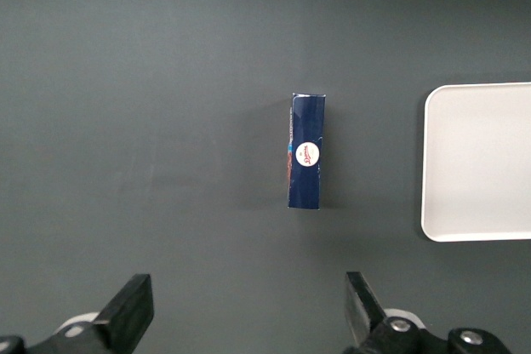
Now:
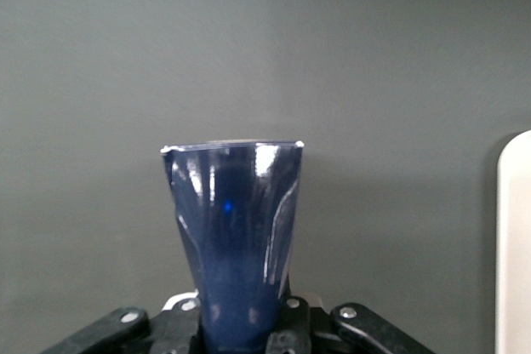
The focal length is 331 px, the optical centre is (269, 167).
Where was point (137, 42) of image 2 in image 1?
[219, 26]
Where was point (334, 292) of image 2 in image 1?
[331, 180]
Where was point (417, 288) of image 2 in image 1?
[381, 179]
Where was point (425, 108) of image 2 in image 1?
[387, 69]
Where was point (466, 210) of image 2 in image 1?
[411, 132]
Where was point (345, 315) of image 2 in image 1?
on the gripper
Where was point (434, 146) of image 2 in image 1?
[392, 93]
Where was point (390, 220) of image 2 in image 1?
[365, 137]
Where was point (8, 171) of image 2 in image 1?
[140, 103]
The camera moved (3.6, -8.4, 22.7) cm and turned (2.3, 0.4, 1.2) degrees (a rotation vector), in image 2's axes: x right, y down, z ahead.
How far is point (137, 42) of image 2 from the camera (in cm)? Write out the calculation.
Same point in image 1: (219, 26)
Lens distortion: small
With the camera's turn undone = (219, 26) rotated by (-2.3, -0.4, -1.2) degrees = (215, 42)
Parallax in x = 215 − 137 = 78 px
Pixels from centre = 215 − 269 = -54 px
Depth = (focal length × move right − pixels from centre × move ahead) / parallax = (331 × 3.6 − (-54) × 22.7) / 78 = (1191.6 − (-1225.8)) / 78 = 2417.4 / 78 = 31.0 cm
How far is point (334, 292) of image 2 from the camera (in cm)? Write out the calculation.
Same point in image 1: (331, 180)
Lens distortion: small
With the camera's turn undone = (331, 180) rotated by (-2.3, -0.4, -1.2) degrees = (329, 192)
Parallax in y = 192 − 292 = -100 px
Pixels from centre = 192 − 167 = 25 px
Depth = (focal length × move down − pixels from centre × move ahead) / parallax = (331 × (-8.4) − 25 × 22.7) / (-100) = (-2780.4 − 567.5) / (-100) = -3347.9 / (-100) = 33.5 cm
